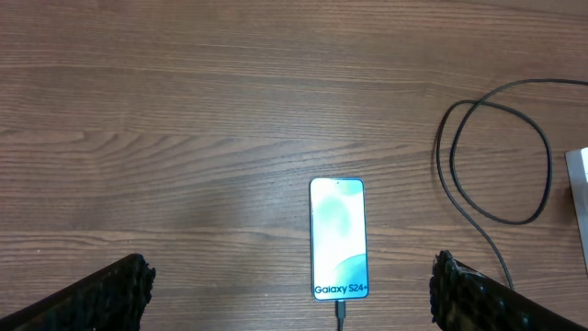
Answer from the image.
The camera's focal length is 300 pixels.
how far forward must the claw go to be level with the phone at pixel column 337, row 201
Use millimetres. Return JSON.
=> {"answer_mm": 273}
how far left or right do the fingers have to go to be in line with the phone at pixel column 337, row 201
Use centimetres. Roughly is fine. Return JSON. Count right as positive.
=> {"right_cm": 6}
